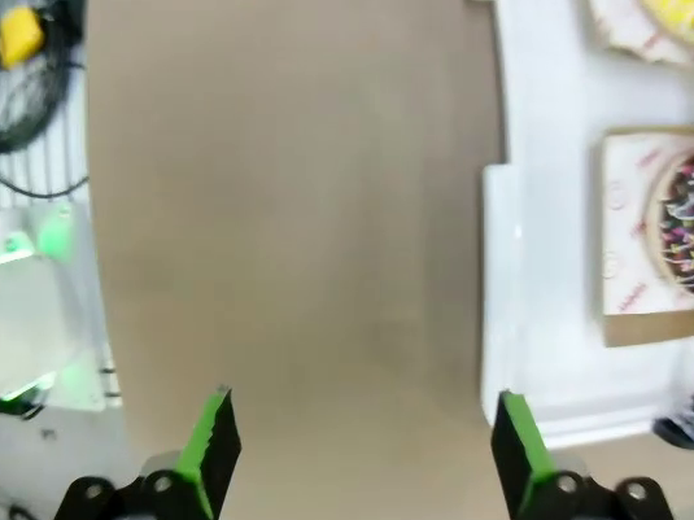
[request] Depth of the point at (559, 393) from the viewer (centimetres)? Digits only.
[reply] 28.5
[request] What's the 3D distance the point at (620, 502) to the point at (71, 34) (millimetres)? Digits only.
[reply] 548
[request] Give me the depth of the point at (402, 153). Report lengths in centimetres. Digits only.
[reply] 27.2
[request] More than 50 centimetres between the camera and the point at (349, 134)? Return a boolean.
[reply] false
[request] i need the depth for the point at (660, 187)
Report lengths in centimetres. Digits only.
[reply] 24.1
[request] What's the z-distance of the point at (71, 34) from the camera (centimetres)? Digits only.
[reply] 39.2
